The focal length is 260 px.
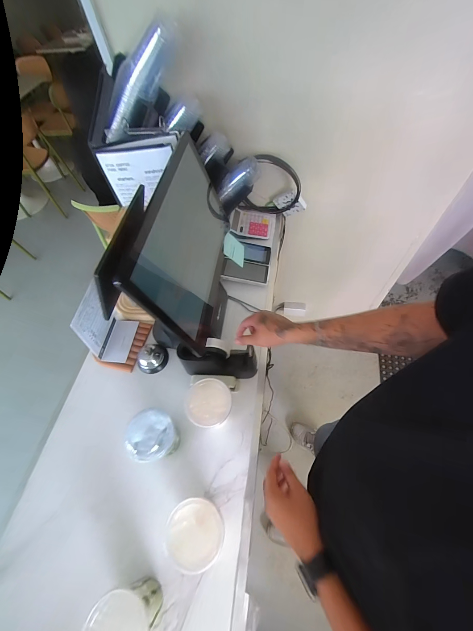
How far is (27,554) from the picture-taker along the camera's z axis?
0.50m

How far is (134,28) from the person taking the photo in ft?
1.89

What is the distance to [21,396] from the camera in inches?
68.02

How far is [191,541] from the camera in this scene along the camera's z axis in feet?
1.39

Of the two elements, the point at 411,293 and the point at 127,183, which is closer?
the point at 127,183

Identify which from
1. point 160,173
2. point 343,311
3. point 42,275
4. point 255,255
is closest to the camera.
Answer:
point 160,173

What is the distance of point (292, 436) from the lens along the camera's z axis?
134.4 centimetres

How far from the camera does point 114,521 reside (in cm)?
53.7

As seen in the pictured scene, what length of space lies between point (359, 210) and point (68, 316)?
2.25 meters

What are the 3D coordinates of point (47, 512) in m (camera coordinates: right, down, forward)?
(-0.379, 0.396, 0.529)

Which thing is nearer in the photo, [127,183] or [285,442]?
[127,183]

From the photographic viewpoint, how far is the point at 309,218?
1106 mm

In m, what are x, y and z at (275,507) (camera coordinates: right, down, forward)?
(0.063, 0.307, 0.420)

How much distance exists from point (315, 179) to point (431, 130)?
1.076 ft

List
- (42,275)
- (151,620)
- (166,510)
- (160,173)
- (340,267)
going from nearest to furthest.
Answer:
1. (151,620)
2. (166,510)
3. (160,173)
4. (340,267)
5. (42,275)

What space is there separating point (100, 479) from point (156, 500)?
13.2cm

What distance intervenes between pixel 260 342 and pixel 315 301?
3.353 feet

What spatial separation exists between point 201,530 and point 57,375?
77.98 inches

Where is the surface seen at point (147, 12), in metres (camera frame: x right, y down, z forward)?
(-0.176, -0.600, 0.521)

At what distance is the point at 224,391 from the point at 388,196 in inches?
36.02

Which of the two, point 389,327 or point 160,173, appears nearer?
point 389,327

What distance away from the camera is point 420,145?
77.2 centimetres

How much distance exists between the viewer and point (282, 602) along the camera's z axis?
105.7 cm
